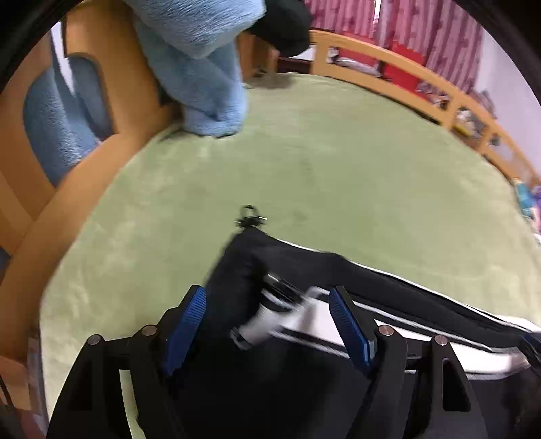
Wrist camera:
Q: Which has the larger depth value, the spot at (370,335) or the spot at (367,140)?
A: The farther one is the spot at (367,140).
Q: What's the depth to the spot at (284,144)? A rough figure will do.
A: Somewhere near 335 millimetres.
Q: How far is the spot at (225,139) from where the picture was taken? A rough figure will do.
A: Depth: 332 millimetres.
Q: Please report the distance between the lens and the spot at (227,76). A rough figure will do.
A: It's about 315 millimetres away.
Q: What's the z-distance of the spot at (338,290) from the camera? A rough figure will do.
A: About 101 millimetres.
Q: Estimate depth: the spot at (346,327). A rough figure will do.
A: Somewhere near 84 millimetres.
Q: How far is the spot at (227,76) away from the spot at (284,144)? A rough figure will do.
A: That's roughly 189 millimetres.
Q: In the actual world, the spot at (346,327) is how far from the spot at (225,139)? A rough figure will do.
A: Straight line: 341 millimetres.
